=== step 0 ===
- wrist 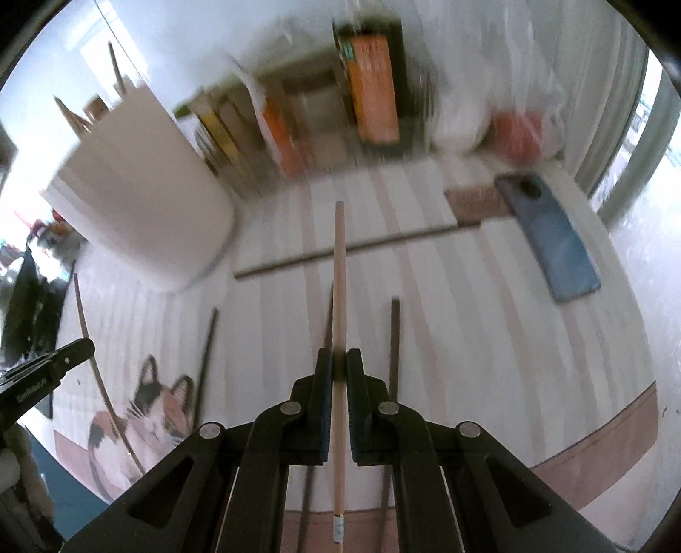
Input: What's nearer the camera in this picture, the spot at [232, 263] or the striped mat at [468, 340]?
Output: It looks like the striped mat at [468, 340] is nearer.
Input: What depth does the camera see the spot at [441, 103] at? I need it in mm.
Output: I'd estimate 210 mm.
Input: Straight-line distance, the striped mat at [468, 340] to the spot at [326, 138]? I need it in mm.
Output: Close to 248 mm.
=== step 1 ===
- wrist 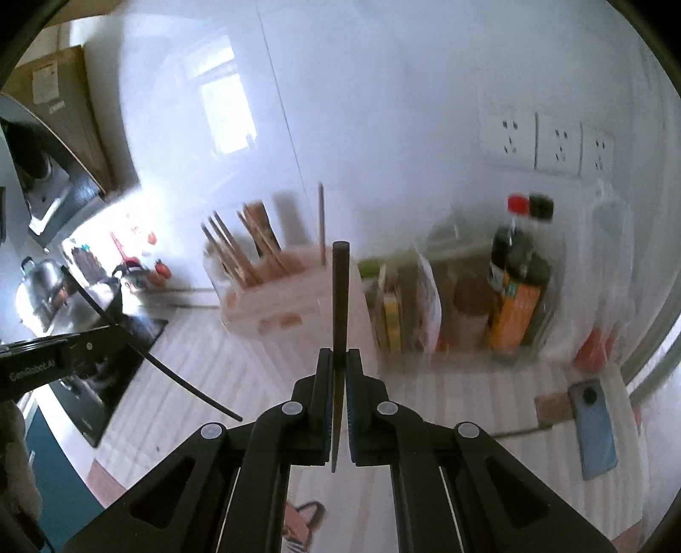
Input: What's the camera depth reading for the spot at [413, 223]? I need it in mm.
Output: Approximately 373 mm.
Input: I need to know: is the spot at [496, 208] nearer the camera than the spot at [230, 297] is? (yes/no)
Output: no
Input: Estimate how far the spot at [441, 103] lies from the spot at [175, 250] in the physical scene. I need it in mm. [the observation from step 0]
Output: It's about 317 mm.
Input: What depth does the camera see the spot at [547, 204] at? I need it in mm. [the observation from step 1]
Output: Roughly 200 mm.
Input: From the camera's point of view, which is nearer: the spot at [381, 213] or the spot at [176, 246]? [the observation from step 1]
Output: I'd say the spot at [381, 213].
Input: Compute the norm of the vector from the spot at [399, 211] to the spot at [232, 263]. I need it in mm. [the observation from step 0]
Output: Approximately 180 mm.
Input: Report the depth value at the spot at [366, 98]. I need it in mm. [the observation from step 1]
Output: Looks like 268 mm.
